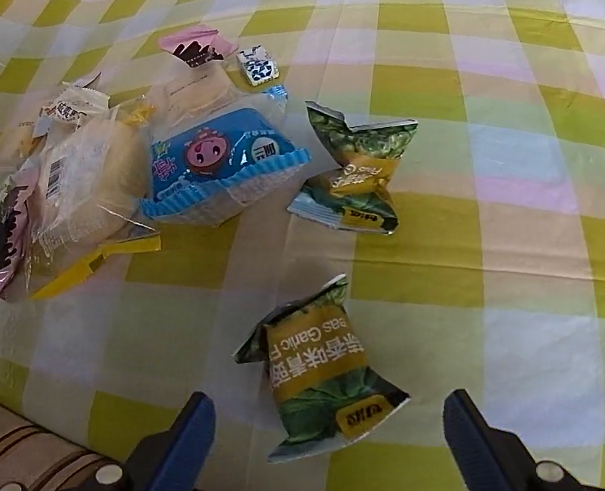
Operator: Could you estimate how far the surface at x=412, y=43 is from the camera?
Robot: 241 mm.
Operator: How far apart, point to point, are the surface at x=436, y=203 and the garlic pea packet at x=323, y=373?
Robot: 97 mm.
Operator: the surface at x=290, y=224 or the surface at x=464, y=263 nearer to camera
Robot: The surface at x=464, y=263.
